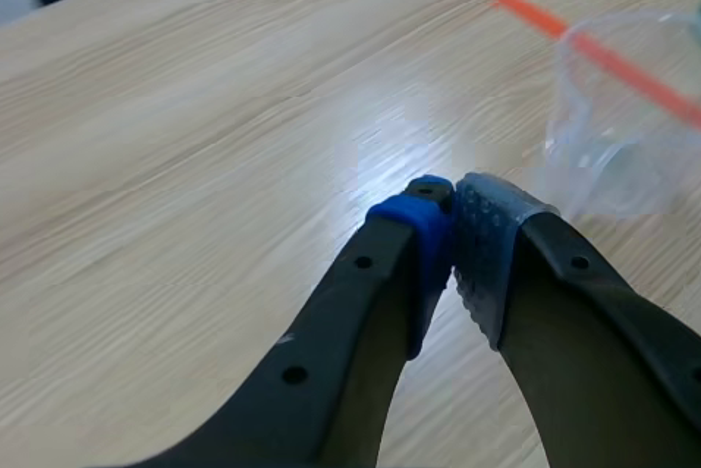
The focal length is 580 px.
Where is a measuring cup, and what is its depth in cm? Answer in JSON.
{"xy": [612, 122], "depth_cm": 37.4}
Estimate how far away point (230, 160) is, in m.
0.36
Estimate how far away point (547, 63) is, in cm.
42.1
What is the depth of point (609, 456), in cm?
6.8
